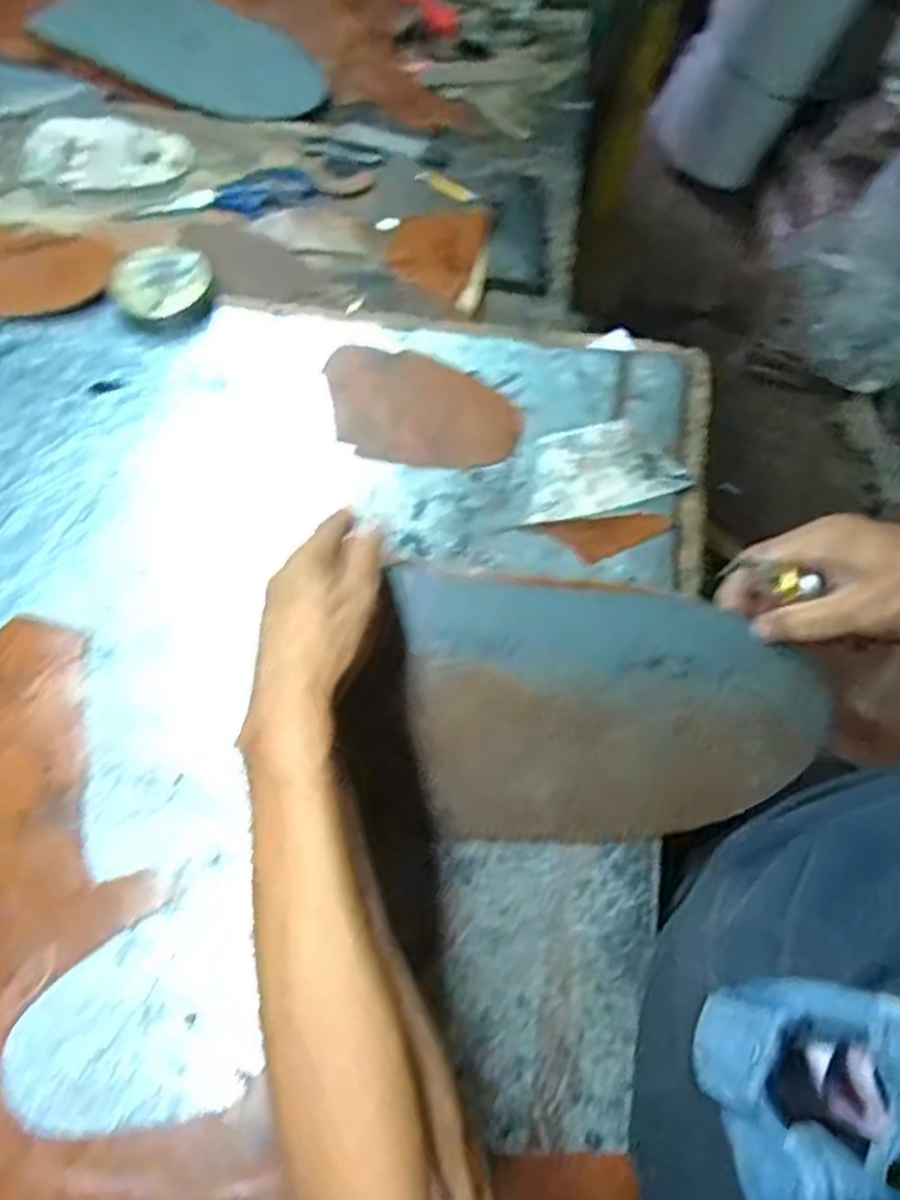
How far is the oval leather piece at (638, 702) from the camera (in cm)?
48.8
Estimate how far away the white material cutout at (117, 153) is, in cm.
79.7
